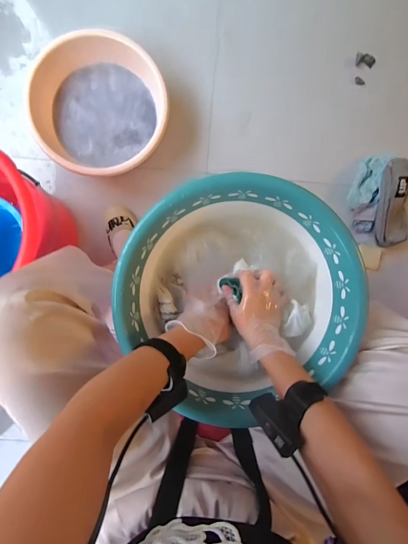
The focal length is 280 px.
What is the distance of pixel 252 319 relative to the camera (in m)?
0.46

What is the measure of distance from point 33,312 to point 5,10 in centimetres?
140.4

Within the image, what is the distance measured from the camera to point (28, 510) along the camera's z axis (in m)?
0.18

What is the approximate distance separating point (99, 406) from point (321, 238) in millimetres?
381

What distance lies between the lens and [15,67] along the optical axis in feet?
3.96

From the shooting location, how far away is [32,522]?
173mm

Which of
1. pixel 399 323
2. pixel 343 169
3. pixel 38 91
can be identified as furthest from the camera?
pixel 343 169

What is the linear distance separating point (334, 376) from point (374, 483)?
6.08 inches

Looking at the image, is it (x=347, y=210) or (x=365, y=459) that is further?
(x=347, y=210)

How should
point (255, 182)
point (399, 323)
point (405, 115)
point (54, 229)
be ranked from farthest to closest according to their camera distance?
point (405, 115) > point (54, 229) > point (399, 323) > point (255, 182)

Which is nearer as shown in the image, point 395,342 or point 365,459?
point 365,459

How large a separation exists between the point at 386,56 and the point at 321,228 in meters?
1.27

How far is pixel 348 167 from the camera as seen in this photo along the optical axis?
2.526 feet

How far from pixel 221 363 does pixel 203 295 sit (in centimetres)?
12.2

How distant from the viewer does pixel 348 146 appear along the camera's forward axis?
0.77 meters

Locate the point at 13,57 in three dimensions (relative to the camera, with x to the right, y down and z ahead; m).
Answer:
(-0.808, -0.909, 1.181)

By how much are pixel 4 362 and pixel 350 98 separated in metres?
0.96

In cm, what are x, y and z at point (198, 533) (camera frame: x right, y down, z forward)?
(-0.4, 19.2, 20.4)

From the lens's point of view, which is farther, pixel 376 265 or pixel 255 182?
pixel 376 265

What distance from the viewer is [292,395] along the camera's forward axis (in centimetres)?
36.9

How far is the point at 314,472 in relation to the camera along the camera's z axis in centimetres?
32.6

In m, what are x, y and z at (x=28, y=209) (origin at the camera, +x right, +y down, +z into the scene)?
(-0.304, -0.108, 0.483)

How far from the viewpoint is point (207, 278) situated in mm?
497
